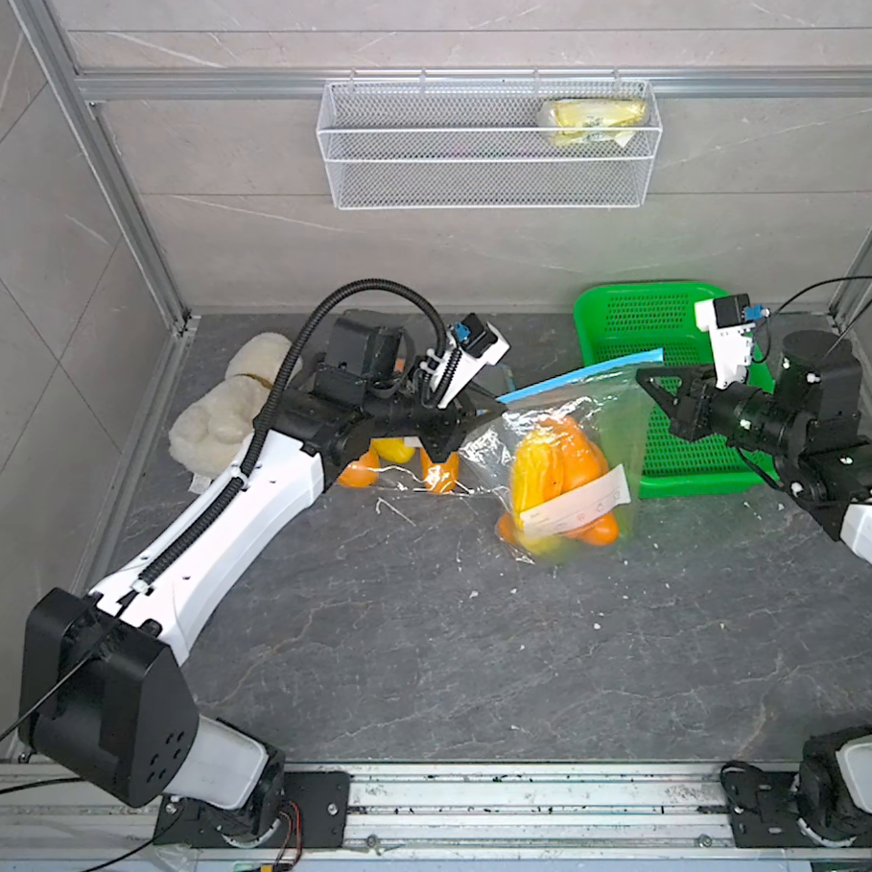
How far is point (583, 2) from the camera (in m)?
0.867
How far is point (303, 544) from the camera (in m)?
0.957
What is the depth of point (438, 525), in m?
0.972
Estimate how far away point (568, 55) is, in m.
0.924
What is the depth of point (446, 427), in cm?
69.1
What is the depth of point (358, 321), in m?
0.610
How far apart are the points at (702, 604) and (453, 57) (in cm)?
78.7
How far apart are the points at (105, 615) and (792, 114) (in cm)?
101.5
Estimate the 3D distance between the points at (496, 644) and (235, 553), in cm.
47.3
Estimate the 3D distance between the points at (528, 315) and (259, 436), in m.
0.753
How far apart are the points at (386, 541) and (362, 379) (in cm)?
41.1
